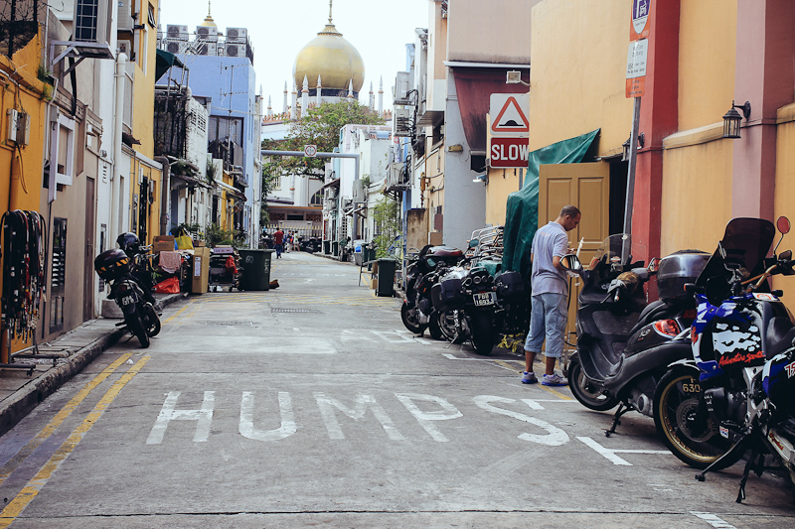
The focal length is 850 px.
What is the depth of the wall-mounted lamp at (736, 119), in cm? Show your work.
Edge pixels: (734, 100), (734, 138)
Actual size ≈ 38.7 cm
Size in pixels = 138 - 100 = 38 px
Depth = focal length * actual size / size in pixels = 850 * 38.7 / 38 = 865.7 cm
